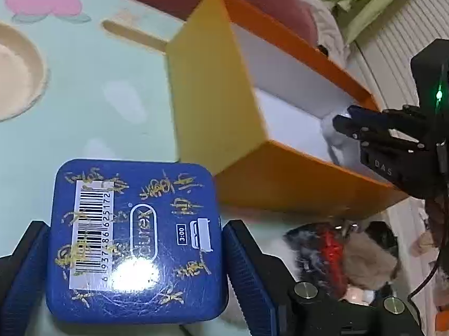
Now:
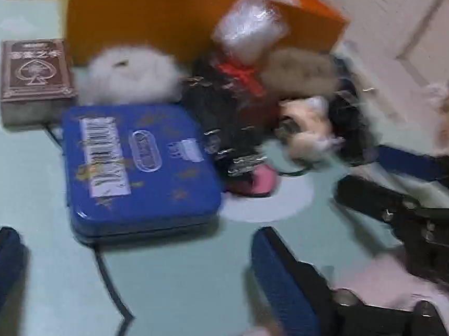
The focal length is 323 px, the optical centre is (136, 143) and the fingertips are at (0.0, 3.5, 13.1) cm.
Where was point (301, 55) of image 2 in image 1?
[381, 254]
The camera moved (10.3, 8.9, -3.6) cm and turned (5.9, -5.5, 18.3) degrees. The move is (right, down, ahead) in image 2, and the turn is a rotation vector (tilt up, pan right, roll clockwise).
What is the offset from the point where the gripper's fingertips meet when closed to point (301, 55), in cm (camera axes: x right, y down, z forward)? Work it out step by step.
In image 1: (381, 254)
Lens distortion: too large to triangulate
Depth: about 18.4 cm
Right of the camera: about 10.7 cm
Down from the camera: about -5.7 cm
Offset = (right, down, depth) - fingertips = (10.7, -5.7, 18.4) - (0.0, 3.5, 13.1) = (10.7, -9.2, 5.3) cm
Between the fingers? no
